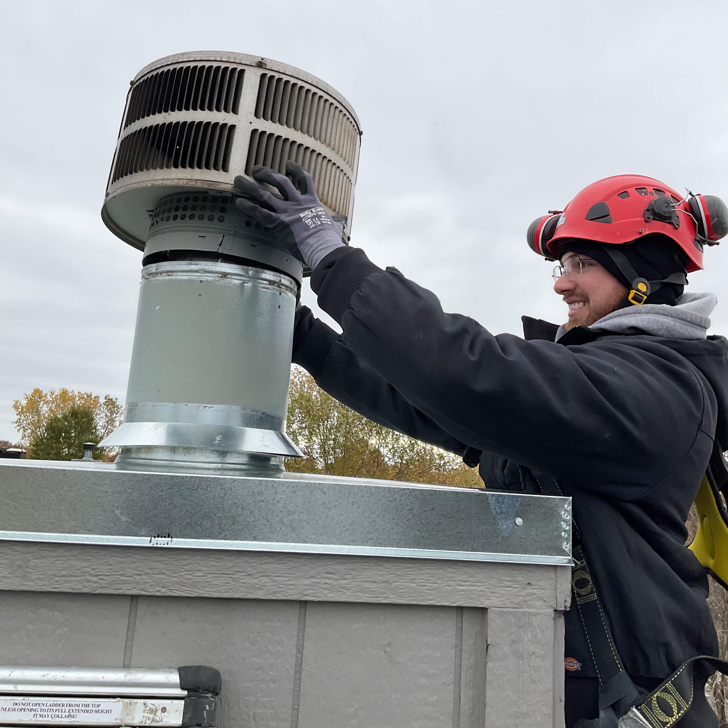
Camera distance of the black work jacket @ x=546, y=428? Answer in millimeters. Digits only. 1334
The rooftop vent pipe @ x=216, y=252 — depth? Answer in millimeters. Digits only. 1473
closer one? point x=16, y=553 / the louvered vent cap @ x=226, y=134 point x=16, y=553
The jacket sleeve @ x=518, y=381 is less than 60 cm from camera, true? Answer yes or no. No
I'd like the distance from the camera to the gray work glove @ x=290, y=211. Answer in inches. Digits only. 57.7
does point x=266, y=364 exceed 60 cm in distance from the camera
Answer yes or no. Yes
